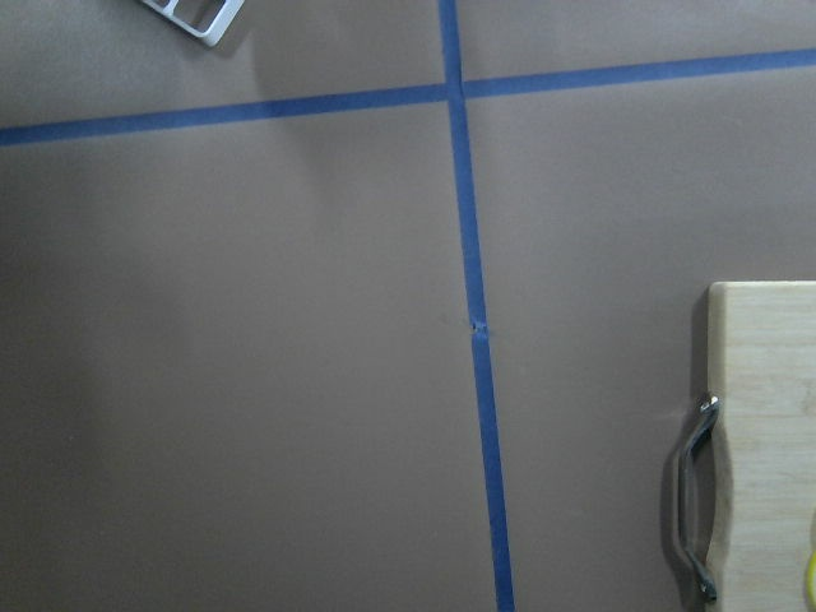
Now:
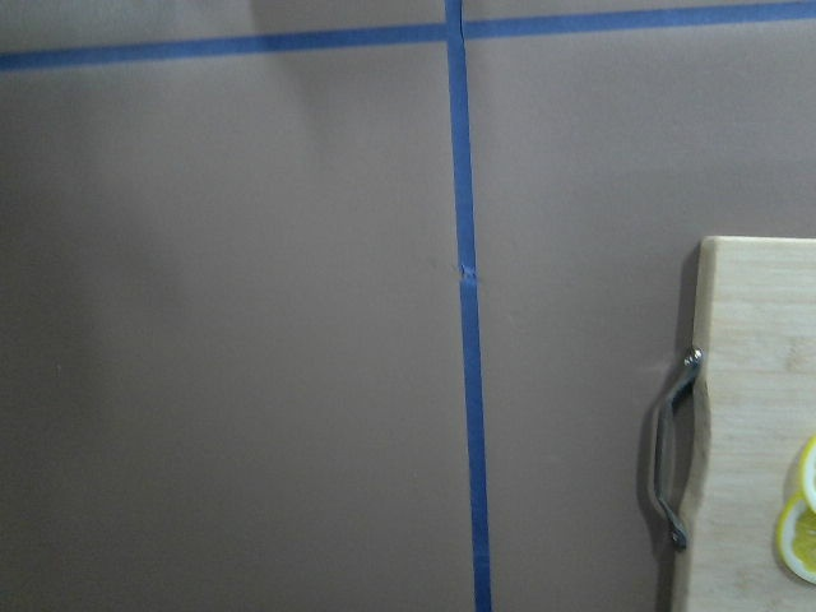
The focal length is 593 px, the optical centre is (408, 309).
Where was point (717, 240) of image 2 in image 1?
[725, 285]
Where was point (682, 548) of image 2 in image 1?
[712, 600]
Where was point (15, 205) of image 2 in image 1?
[23, 276]
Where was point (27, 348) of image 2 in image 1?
[34, 420]
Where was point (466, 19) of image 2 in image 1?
[465, 79]
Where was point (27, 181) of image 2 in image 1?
[35, 252]
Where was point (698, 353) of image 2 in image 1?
[714, 399]
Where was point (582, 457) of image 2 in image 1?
[603, 509]
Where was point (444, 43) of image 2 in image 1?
[445, 103]
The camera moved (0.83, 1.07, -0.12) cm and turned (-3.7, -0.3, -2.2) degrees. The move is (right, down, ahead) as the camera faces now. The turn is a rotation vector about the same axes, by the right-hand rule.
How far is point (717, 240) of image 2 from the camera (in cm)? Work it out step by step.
In image 1: (725, 285)
Lens distortion: small
Corrected for the turn = (725, 285) rotated by (3.7, 0.3, 2.2) degrees = (732, 259)
Parallax in y = 259 - 240 = 19 px
Pixels from centre = 259 - 309 = -50 px
Depth = (focal length · move down - pixels from centre · move ahead) / parallax = (593 · 1.07 - (-50) · (-0.12)) / 19 = (634.51 - 6) / 19 = 628.51 / 19 = 33.1 cm
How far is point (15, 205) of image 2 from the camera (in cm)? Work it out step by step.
In image 1: (23, 276)
Lens distortion: small
Corrected for the turn = (23, 276) rotated by (3.7, 0.3, 2.2) degrees = (27, 223)
Parallax in y = 223 - 205 = 18 px
Pixels from centre = 223 - 309 = -86 px
Depth = (focal length · move down - pixels from centre · move ahead) / parallax = (593 · 1.07 - (-86) · (-0.12)) / 18 = (634.51 - 10.32) / 18 = 624.19 / 18 = 34.7 cm
